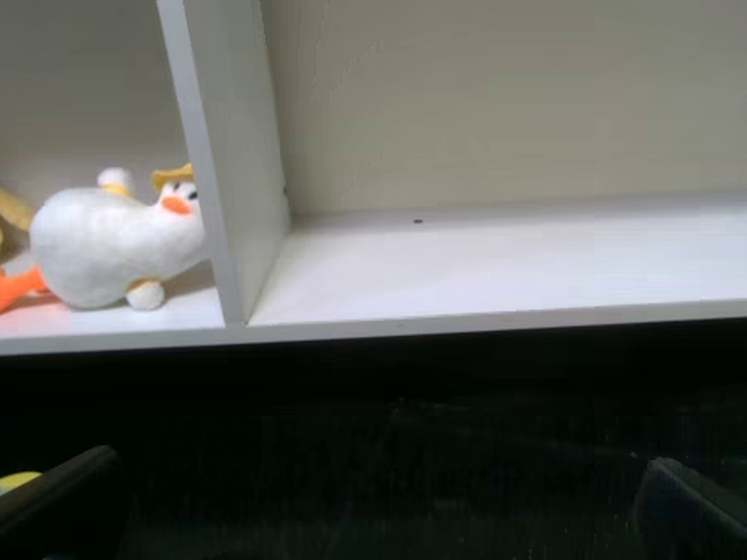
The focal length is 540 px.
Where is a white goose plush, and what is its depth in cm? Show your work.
Location: (113, 244)
Edge pixels: (76, 189), (83, 308)
Size in pixels = √((83 − 76)² + (308 − 189)²) = 119 px
Actual size ≈ 7.4 cm
Depth = focal length × actual size ÷ size in pixels = 540 × 7.4 ÷ 119 = 33.6 cm
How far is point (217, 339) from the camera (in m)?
0.321
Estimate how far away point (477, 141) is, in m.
0.458
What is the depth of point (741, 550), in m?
0.071
